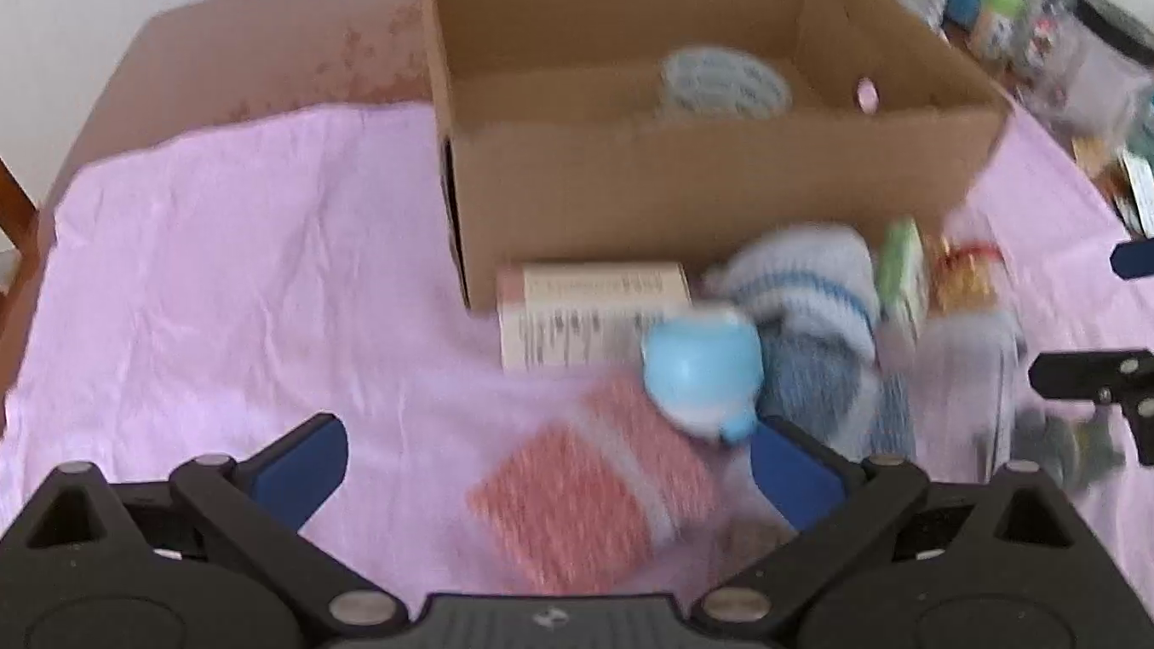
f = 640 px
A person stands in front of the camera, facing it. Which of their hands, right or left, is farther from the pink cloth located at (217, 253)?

Left

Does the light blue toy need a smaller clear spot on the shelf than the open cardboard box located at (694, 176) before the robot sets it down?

Yes

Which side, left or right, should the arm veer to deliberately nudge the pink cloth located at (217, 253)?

Left

